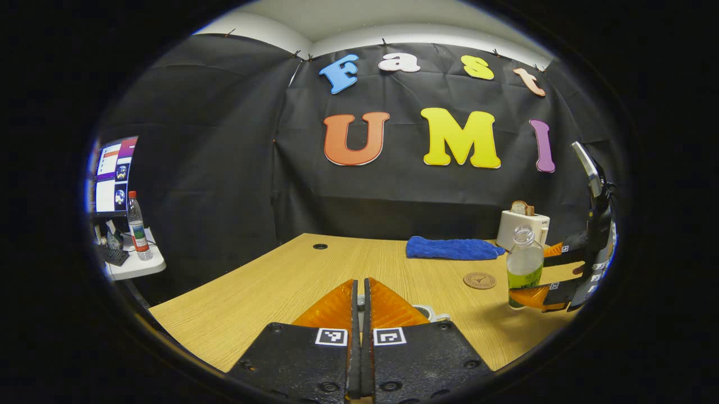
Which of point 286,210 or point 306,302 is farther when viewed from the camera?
point 286,210

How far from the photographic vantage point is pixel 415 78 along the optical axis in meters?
0.65

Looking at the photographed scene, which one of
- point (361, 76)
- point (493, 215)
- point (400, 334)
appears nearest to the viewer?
point (400, 334)

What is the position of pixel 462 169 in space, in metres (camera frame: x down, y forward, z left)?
(-0.165, 0.614, -0.404)

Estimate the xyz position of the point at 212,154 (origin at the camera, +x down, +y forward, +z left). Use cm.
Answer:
(-25.2, 54.4, 63.1)

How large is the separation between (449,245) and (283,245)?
1.927 feet

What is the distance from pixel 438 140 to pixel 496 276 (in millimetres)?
602

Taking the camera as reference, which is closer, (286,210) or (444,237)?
(444,237)

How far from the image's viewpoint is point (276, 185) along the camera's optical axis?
819 millimetres

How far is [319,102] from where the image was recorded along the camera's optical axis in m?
0.80

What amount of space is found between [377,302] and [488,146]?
0.78 m

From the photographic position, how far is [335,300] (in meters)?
0.11

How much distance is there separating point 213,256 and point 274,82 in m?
1.08

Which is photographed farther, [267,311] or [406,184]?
[406,184]

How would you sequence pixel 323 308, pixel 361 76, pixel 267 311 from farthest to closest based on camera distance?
pixel 361 76 > pixel 267 311 > pixel 323 308

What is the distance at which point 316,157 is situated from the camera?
78.3 cm

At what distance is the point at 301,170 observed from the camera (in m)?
0.79

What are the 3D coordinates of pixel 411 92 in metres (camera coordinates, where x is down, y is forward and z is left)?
(-0.619, 0.669, -0.248)

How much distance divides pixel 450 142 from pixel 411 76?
1.538ft

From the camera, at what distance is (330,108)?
78.9 cm

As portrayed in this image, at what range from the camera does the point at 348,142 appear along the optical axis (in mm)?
762

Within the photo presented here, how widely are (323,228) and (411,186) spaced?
43.5cm

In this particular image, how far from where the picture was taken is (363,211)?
0.73m
